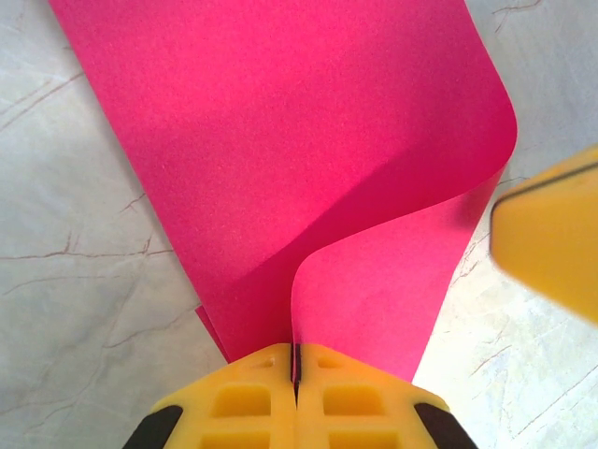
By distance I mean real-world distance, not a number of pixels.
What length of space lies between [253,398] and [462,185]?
3.24 inches

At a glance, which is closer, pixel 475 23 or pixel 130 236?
pixel 130 236

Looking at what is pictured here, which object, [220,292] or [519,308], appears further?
[519,308]

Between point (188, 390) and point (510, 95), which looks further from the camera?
point (510, 95)

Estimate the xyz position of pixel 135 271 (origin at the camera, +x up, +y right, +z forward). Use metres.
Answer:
(-0.010, -0.034, 0.078)

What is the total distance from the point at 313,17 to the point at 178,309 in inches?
2.90

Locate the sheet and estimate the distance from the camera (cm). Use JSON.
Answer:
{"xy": [308, 159], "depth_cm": 8.8}

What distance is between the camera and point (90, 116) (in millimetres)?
71

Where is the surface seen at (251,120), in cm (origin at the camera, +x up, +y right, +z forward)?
(2.4, -0.9, 8.2)

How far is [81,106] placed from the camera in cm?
7.0

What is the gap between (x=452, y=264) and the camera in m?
0.111

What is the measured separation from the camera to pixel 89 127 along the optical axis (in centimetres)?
7.1

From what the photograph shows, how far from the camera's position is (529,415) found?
13.7cm

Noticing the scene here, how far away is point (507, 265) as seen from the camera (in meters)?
0.078

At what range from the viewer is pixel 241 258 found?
0.086m

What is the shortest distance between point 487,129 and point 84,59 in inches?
4.14

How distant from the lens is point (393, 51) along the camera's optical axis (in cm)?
9.3

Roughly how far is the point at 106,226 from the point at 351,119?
0.061m
